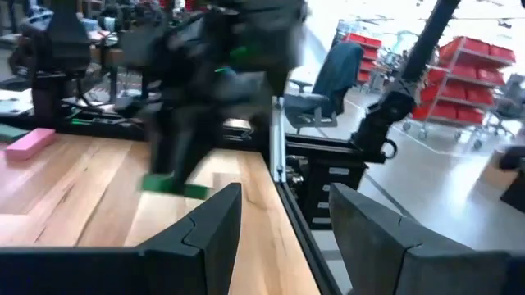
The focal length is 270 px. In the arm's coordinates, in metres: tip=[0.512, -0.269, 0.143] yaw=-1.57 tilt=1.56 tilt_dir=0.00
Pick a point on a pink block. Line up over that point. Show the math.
Pink block: at (38, 138)
Where the gripper would land: below the image
Gap right in the image ~ -0.317 m
Gap up in the image ~ 0.258 m
Image right, in the arm's axes = (cos(yaw), sin(yaw)) = (cos(-1.57), sin(-1.57)) = (0.001, -1.000)
Image up, in the arm's axes = (-sin(yaw), cos(yaw)) = (1.000, 0.001)
Move = gap right * image right + gap up * image up = -0.317 * (0.001, -1.000) + 0.258 * (1.000, 0.001) = (0.258, 0.317) m
New position = tip + move = (0.512, -0.269) + (0.258, 0.317) = (0.770, 0.048) m
Length of the move = sqrt(0.258**2 + 0.317**2) = 0.409 m
Lined up before the move (within 0.02 m)? 0.409 >= 0.02, so no
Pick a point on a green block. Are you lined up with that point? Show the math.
Green block: at (156, 183)
Where the gripper would land: below the image
Gap right in the image ~ -0.098 m
Gap up in the image ~ 0.122 m
Image right, in the arm's axes = (cos(yaw), sin(yaw)) = (cos(-1.57), sin(-1.57)) = (0.001, -1.000)
Image up, in the arm's axes = (-sin(yaw), cos(yaw)) = (1.000, 0.001)
Move = gap right * image right + gap up * image up = -0.098 * (0.001, -1.000) + 0.122 * (1.000, 0.001) = (0.122, 0.098) m
New position = tip + move = (0.512, -0.269) + (0.122, 0.098) = (0.634, -0.171) m
Length of the move = sqrt(0.122**2 + 0.098**2) = 0.156 m
Lined up (within 0.02 m)? 0.156 >= 0.02, so no
